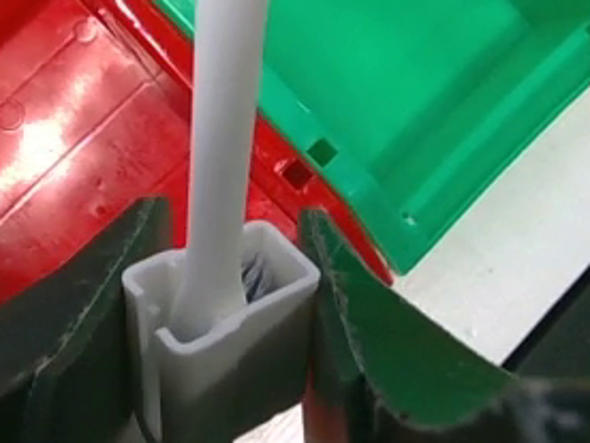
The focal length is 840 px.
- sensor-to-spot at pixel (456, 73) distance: 326 mm
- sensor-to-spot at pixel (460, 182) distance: 289 mm
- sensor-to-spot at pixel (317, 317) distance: 102 mm
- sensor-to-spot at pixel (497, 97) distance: 297 mm
